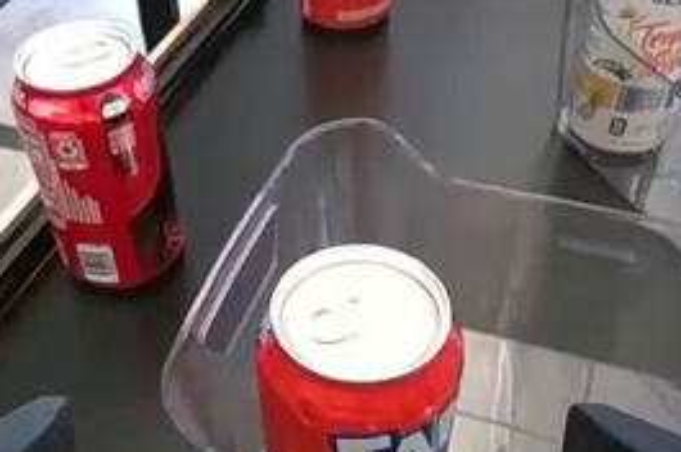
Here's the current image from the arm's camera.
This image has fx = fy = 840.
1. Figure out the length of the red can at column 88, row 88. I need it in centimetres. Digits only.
12.7
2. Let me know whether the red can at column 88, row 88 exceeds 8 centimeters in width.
no
